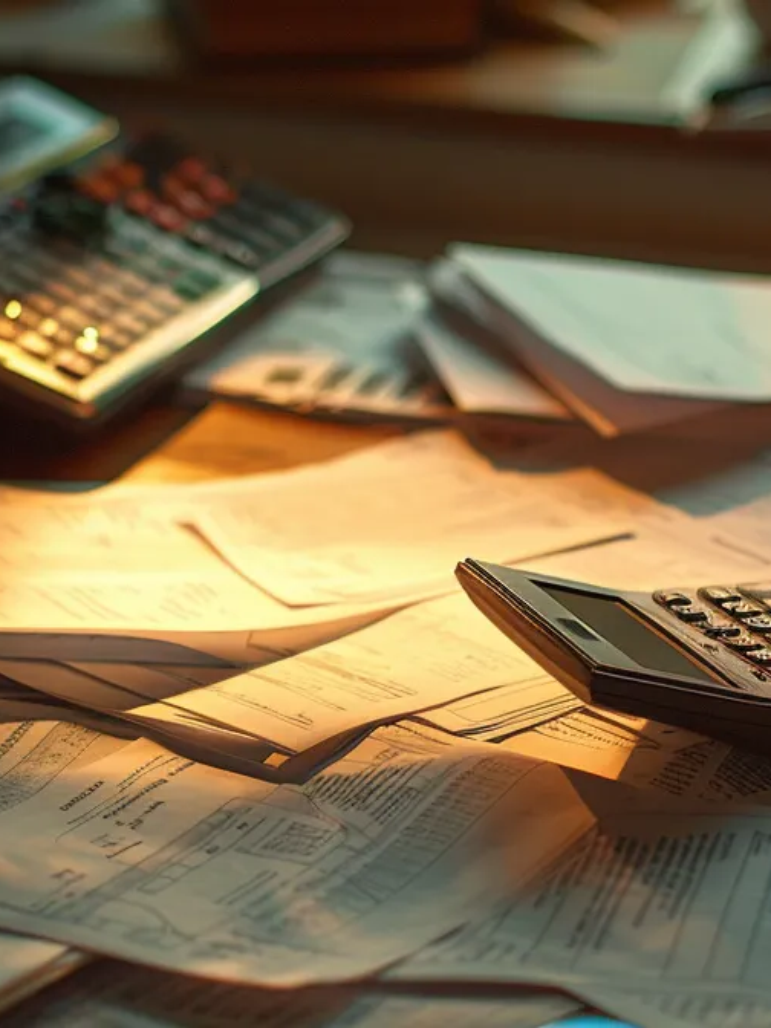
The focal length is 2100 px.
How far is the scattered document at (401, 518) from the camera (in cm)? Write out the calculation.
Edges: (187, 524), (673, 512)
Actual size ≈ 23.2 cm
Apparent size = sqrt((673 - 187)^2 + (524 - 512)^2) = 486 px
Depth = focal length * actual size / apparent size = 2100 * 23.2 / 486 = 100.2 cm
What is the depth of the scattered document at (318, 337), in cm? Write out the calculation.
Edges: (182, 384), (452, 405)
Actual size ≈ 16.0 cm
Apparent size = sqrt((452 - 182)^2 + (405 - 384)^2) = 271 px
Depth = focal length * actual size / apparent size = 2100 * 16.0 / 271 = 124.0 cm
